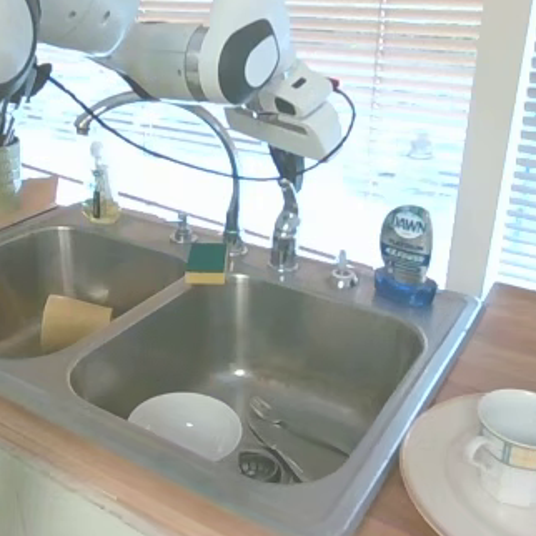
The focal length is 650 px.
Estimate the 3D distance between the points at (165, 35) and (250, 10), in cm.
10.2
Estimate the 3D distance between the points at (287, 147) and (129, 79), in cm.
24.2
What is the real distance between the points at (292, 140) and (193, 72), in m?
0.199
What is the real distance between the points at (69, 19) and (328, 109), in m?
0.402
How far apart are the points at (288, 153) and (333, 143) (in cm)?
9.0
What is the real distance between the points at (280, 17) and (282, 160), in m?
0.222
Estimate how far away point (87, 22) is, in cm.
53.9
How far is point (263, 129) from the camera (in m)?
0.914
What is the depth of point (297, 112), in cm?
80.4
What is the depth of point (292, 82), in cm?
82.4
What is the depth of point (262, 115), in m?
0.871
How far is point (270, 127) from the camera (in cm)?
89.8
